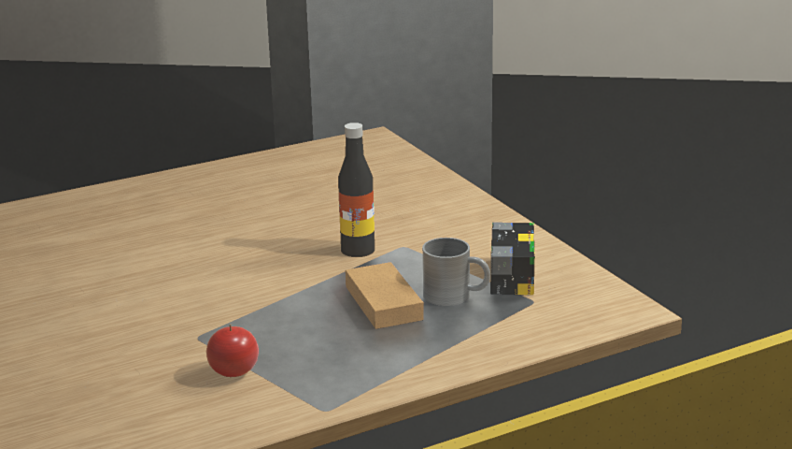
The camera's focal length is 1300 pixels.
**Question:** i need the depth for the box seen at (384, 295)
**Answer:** The camera is 2.05m from the box seen at (384, 295).

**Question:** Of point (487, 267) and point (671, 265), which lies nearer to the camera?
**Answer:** Point (487, 267), it seems.

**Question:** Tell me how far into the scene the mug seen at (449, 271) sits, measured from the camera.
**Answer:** Looks like 2.05m.

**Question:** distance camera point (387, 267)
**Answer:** Roughly 2.13m.

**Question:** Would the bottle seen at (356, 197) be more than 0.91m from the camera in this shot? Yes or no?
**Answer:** Yes

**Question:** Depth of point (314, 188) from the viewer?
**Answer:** Roughly 2.53m.

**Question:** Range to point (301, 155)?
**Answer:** It's about 2.69m away.

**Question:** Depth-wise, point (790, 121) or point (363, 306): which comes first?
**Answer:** Point (363, 306) is in front.

